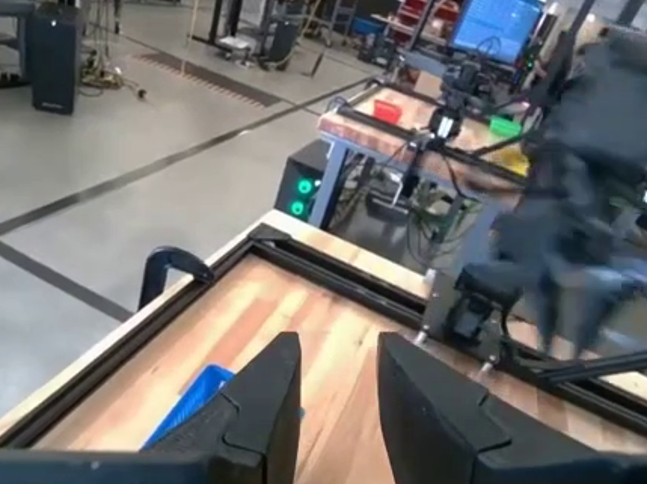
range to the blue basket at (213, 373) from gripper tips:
42.4 cm
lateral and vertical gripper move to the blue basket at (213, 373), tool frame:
10.1 cm to the left / 21.9 cm down
